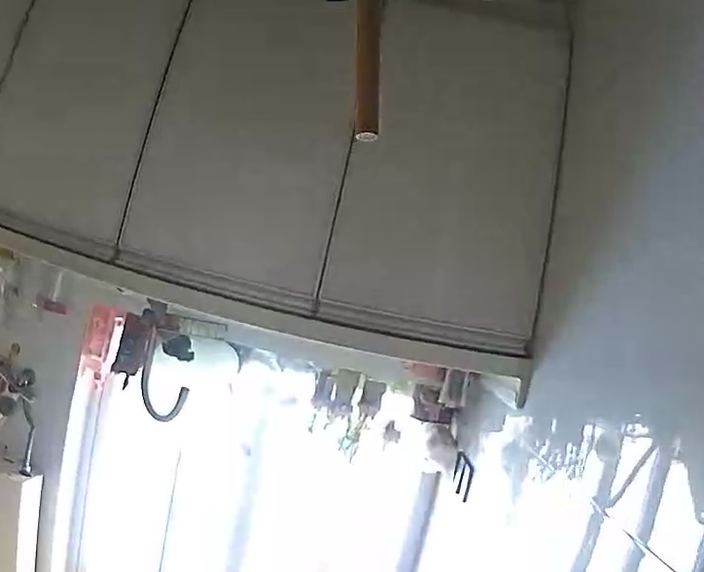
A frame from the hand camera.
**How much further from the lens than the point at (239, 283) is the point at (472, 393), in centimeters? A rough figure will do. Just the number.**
40

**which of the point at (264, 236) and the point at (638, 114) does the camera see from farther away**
point at (264, 236)

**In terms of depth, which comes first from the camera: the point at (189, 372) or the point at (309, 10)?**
point at (309, 10)

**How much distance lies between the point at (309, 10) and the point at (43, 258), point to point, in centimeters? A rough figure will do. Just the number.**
75

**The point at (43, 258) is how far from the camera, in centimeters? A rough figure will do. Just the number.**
111

